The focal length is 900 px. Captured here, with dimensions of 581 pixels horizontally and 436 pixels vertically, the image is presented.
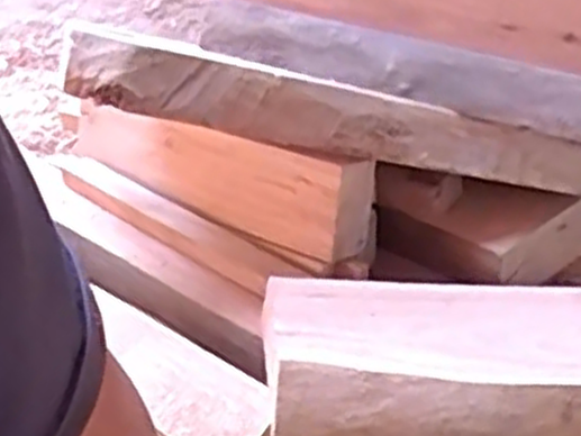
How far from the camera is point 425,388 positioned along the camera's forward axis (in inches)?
25.26

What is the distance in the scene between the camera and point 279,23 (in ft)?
2.756

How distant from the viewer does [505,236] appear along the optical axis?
83.2 centimetres

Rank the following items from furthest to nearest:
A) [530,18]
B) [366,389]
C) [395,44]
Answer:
[530,18] > [395,44] > [366,389]

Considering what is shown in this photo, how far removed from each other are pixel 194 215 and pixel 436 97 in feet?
0.890

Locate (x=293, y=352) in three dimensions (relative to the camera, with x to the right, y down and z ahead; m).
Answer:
(0.003, 0.097, 0.650)

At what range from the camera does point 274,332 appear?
678mm

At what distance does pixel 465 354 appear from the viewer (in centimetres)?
67.3

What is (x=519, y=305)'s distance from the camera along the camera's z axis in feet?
2.463

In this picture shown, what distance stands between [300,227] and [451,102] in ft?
0.605

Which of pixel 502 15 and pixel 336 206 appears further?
pixel 502 15

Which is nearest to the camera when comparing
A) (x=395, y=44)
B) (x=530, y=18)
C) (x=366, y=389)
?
(x=366, y=389)

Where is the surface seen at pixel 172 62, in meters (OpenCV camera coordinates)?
(-0.092, -0.122, 0.706)

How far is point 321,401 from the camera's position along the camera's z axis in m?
0.637

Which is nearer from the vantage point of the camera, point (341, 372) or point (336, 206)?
point (341, 372)

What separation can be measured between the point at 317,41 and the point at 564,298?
321 millimetres

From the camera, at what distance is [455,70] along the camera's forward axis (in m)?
0.777

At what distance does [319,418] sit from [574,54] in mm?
479

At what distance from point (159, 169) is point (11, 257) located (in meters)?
0.682

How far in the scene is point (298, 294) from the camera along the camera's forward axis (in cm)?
71.8

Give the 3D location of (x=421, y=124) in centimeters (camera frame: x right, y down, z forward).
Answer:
(11.4, -8.1, 77.3)

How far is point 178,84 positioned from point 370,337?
0.808ft

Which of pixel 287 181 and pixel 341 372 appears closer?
pixel 341 372
